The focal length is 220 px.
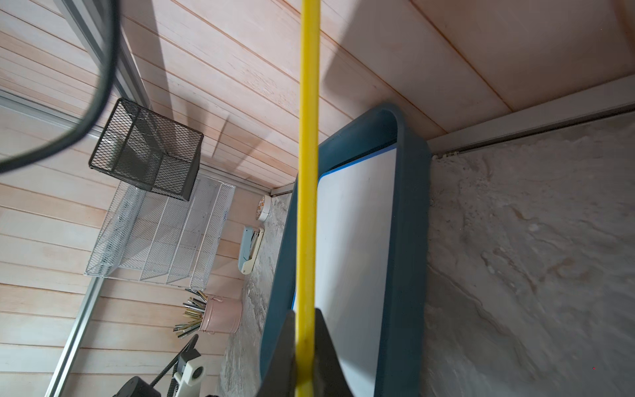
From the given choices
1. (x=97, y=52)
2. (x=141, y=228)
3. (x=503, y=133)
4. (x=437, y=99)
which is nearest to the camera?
(x=503, y=133)

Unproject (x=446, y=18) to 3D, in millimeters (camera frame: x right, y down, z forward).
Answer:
(107, -124, 166)

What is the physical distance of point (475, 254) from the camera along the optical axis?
0.622 feet

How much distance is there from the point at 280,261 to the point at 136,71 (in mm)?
344

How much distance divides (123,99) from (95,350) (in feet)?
2.47

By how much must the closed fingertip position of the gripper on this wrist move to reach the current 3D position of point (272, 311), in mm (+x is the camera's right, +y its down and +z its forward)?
(-54, 125, 267)

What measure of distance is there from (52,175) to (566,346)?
1.04m

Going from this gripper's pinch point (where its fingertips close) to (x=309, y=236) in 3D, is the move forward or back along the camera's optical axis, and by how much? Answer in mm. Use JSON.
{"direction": "back", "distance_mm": 27}

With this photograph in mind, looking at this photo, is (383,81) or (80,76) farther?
(80,76)

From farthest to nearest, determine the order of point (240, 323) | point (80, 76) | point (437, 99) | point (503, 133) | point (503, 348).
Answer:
point (240, 323) → point (80, 76) → point (437, 99) → point (503, 133) → point (503, 348)

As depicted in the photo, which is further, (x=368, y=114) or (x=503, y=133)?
(x=368, y=114)

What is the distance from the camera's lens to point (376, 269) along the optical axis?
0.875ft

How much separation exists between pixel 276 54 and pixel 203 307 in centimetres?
76.5

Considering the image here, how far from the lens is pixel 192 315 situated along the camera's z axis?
0.75 metres

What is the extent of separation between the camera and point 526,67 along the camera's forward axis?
17.9 centimetres

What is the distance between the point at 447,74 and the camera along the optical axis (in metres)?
0.21

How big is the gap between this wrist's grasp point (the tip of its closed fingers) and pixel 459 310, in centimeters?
16.6

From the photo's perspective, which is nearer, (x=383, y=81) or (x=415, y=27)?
(x=415, y=27)

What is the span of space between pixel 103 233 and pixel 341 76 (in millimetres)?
720

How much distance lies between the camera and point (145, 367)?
722mm

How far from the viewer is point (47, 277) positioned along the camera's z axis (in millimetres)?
635

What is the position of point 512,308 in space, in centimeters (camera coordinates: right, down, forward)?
(15.0, 7.5, 16.0)

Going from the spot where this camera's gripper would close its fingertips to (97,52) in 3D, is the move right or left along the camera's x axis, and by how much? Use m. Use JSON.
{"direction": "left", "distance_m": 0.254}

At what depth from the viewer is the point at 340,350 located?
27.8 cm

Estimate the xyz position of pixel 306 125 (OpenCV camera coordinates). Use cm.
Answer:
(0.0, -1.9, 6.6)

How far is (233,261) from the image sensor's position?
32.89 inches

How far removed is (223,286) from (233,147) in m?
0.53
